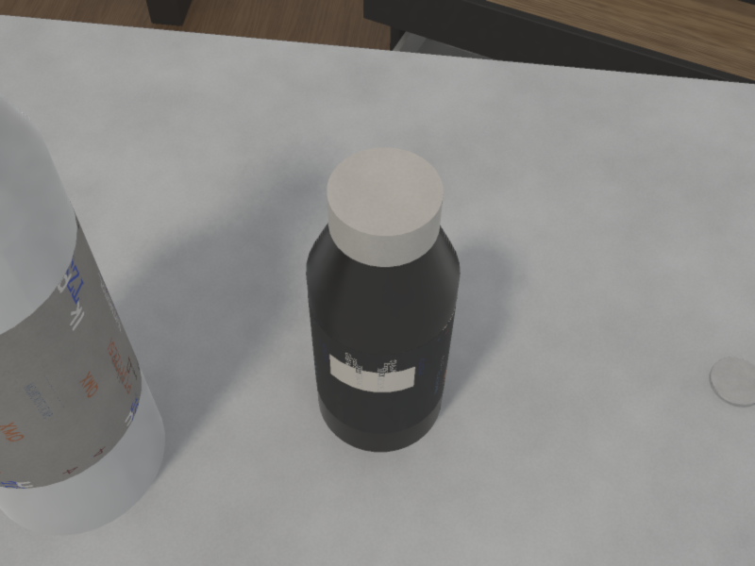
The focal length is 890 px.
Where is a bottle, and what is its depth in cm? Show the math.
Position in the image: (382, 300)
Edges: (307, 290), (455, 309)
Size in the image = sqrt((455 - 307)^2 + (309 - 290)^2) = 149 px
Physical size: about 4.3 cm
Depth = focal length * physical size / size in the image = 890 * 4.3 / 149 = 25.7 cm
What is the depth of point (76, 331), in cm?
22.2
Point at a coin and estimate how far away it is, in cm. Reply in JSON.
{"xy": [733, 381], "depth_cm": 32.3}
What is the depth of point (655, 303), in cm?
34.4
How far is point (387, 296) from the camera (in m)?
0.237
